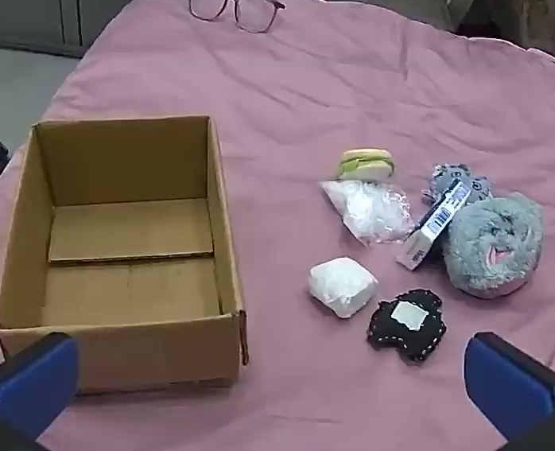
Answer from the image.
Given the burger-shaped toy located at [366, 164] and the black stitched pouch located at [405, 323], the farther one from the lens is the burger-shaped toy.
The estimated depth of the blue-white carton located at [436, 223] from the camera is 18.6 inches.
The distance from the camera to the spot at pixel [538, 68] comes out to 29.8 inches.
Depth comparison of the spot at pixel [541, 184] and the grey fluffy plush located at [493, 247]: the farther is the spot at pixel [541, 184].
